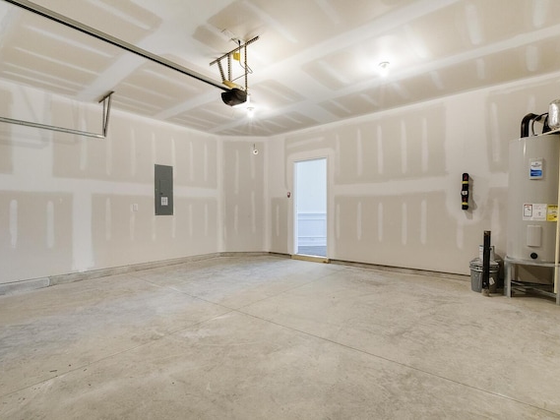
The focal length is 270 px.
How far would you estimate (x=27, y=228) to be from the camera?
3.64 m

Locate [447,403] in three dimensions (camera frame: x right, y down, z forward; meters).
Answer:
(0.93, 1.08, 1.54)

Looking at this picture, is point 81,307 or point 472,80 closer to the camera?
point 81,307

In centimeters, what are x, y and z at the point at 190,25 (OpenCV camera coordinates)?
(-83, -170, 245)

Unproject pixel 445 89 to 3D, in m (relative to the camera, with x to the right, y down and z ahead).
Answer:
(2.37, -1.74, 3.97)

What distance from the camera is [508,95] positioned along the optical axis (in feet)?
12.7

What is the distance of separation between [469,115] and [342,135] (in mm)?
2014

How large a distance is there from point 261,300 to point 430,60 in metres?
3.42

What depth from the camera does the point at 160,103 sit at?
4.29 m

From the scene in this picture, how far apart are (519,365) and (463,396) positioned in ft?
2.20

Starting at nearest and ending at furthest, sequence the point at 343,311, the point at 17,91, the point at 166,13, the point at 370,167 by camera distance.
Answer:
the point at 166,13, the point at 343,311, the point at 17,91, the point at 370,167

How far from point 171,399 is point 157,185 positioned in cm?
433

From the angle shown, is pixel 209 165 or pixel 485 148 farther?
pixel 209 165

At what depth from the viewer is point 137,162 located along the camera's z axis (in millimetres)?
4866

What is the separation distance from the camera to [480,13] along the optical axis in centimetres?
240

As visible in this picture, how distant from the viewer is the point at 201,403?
150cm

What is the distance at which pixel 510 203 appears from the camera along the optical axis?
136 inches

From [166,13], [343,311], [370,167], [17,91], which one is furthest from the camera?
[370,167]

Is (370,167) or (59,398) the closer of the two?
(59,398)

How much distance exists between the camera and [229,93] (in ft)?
10.2

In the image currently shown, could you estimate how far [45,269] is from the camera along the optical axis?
380 centimetres

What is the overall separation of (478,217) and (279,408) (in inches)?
159

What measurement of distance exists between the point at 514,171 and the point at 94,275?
20.1ft
